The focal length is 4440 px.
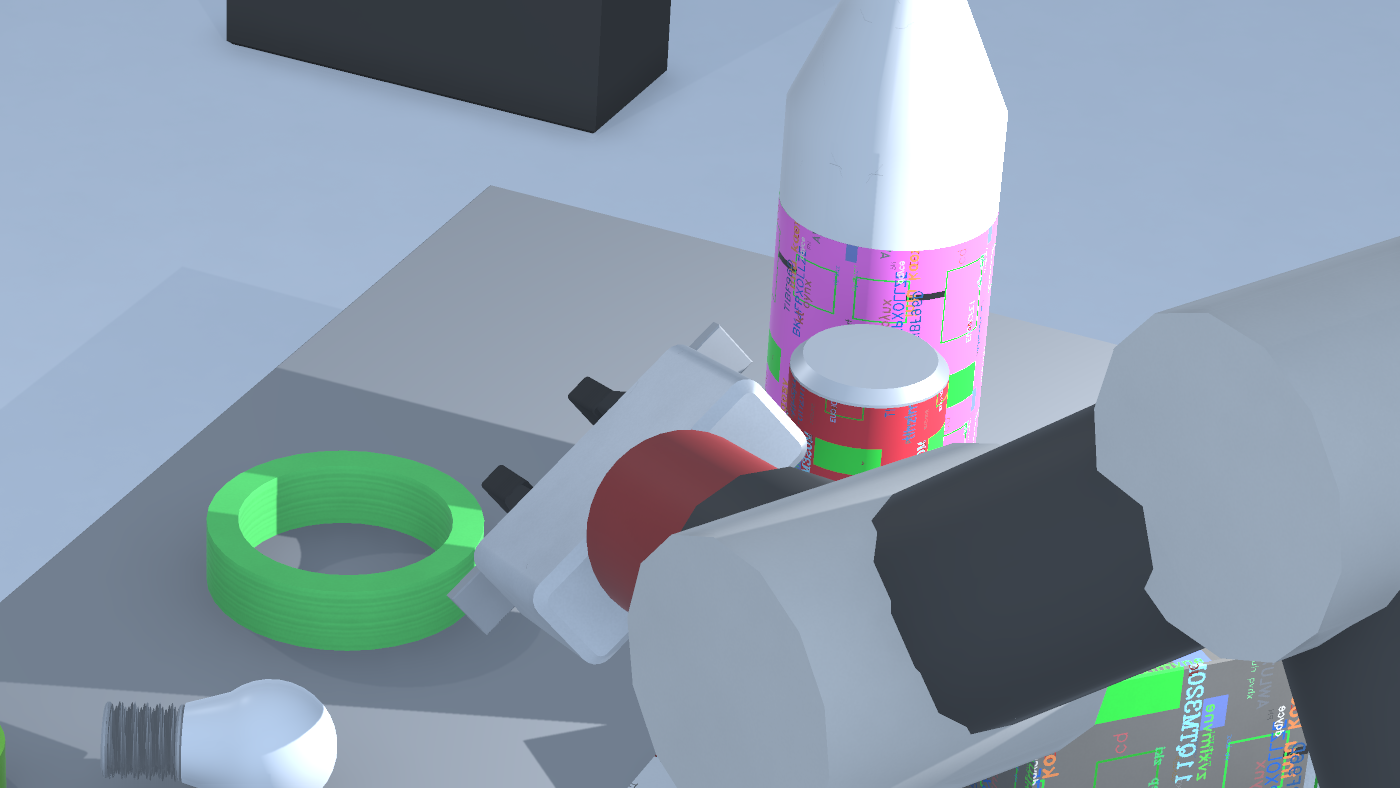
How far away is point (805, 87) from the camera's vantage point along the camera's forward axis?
150.3 cm

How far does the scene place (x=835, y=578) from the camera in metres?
1.217

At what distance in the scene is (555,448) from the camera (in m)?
1.675

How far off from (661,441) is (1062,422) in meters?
0.204

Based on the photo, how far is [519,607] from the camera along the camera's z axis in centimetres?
143.7

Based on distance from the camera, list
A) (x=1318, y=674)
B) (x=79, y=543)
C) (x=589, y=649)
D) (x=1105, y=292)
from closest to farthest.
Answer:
(x=1318, y=674), (x=589, y=649), (x=79, y=543), (x=1105, y=292)

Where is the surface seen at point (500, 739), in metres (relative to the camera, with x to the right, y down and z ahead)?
(-0.067, 0.117, 1.500)

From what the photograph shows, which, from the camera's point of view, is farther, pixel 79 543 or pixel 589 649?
pixel 79 543

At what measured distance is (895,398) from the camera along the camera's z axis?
1.449 m

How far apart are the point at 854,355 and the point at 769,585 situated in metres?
0.271

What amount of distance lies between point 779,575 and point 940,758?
0.073m

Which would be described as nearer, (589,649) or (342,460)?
(589,649)

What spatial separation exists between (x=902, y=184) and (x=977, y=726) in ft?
0.997

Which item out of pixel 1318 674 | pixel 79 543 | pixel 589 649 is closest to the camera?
pixel 1318 674

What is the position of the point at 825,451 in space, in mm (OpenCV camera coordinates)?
(41, 19, 1460)

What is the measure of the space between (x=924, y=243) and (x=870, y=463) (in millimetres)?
88

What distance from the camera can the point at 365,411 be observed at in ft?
5.551

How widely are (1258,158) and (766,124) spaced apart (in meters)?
0.416

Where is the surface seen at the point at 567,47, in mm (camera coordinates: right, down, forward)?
(-110, -288, 3687)

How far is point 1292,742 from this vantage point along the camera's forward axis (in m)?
1.466

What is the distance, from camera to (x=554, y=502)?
1426 mm

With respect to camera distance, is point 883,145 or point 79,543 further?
point 79,543

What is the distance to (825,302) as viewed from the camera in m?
1.518
